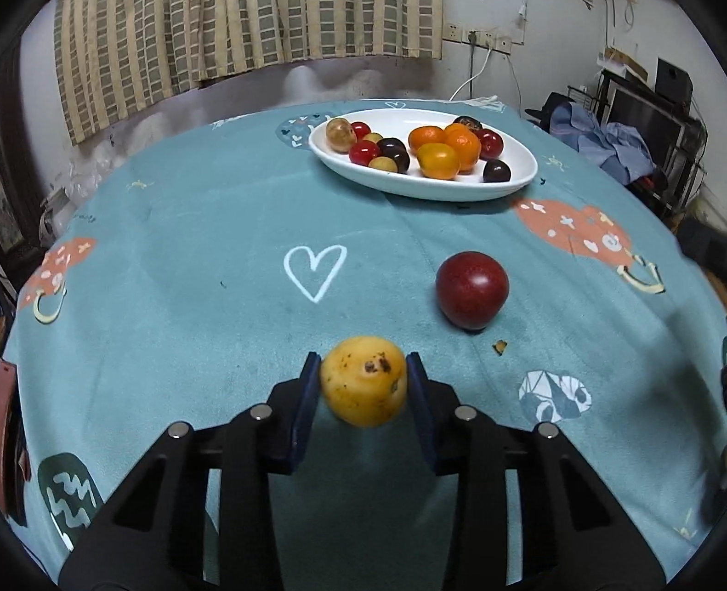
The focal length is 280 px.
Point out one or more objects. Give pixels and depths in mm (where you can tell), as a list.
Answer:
- white oval plate [523,177]
- dark red plum [472,290]: 130 mm
- spotted yellow fruit [364,382]: 103 mm
- small orange scrap [500,347]: 139 mm

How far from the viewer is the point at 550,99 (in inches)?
30.47

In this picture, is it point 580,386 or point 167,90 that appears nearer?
point 580,386

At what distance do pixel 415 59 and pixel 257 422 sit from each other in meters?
1.180

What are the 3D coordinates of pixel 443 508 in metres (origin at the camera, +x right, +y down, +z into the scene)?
(0.034, 0.091, 0.091)

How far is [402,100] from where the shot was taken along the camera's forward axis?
0.491m

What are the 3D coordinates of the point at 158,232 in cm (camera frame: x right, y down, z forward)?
(-19.5, -5.9, 21.2)

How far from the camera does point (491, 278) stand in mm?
130

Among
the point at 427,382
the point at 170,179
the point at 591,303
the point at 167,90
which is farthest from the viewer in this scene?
the point at 167,90

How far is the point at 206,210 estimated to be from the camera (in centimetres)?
23.2

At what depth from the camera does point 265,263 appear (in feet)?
0.607

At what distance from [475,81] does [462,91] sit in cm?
9.3

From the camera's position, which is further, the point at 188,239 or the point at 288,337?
the point at 188,239

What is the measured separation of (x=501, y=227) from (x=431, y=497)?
202 millimetres

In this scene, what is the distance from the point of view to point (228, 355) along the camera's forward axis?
0.140 m

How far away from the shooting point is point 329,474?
103 millimetres

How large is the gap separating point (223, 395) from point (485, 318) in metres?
0.139

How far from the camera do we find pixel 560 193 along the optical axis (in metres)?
0.251
